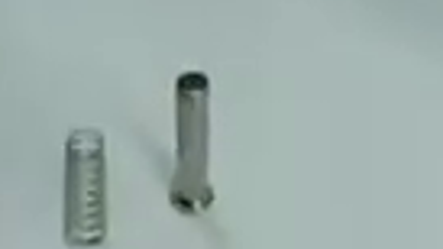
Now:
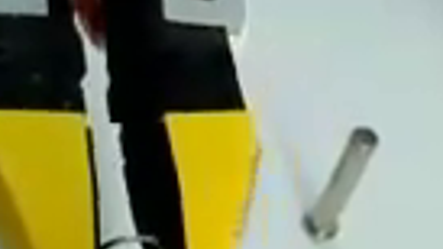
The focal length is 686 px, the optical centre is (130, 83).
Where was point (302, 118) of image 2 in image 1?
[138, 94]
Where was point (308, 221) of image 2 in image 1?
[178, 197]
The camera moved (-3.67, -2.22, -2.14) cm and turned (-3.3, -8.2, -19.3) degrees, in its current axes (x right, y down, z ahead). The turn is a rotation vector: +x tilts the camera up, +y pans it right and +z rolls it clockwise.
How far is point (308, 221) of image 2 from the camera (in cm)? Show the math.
In image 1: (178, 197)
Lens distortion: too large to triangulate
Depth ≈ 29.3 cm
